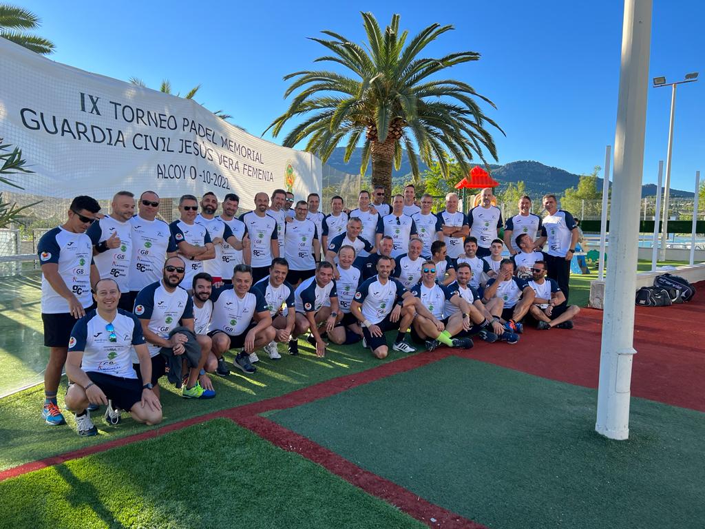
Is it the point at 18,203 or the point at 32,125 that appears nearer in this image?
the point at 32,125

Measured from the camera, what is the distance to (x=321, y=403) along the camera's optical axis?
4.00 metres

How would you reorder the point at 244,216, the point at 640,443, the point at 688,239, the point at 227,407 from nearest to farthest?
the point at 640,443 < the point at 227,407 < the point at 244,216 < the point at 688,239

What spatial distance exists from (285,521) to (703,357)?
5.72 metres

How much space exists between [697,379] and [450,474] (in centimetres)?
357

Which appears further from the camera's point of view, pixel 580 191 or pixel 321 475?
pixel 580 191

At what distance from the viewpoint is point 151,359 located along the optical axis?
4.05 metres

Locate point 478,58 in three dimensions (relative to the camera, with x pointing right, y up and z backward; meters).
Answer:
(3.20, 5.24, -11.58)

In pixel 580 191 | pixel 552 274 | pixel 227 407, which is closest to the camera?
pixel 227 407

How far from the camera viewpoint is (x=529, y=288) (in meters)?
6.81

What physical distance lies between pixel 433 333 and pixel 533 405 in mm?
1880

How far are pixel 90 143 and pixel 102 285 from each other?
2.02m

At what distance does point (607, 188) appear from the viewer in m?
8.47

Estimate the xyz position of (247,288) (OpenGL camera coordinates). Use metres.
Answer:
(-1.14, -0.27, -4.94)

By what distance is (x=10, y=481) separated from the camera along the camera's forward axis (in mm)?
2652

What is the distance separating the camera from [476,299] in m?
6.29

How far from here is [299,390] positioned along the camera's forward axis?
4.36 m

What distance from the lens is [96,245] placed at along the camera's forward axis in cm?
416

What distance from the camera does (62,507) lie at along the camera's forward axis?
2457mm

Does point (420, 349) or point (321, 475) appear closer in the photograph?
point (321, 475)

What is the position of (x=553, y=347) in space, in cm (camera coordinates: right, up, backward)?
(264, -109, -598)

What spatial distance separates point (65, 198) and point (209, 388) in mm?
2384

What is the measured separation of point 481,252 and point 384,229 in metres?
1.69
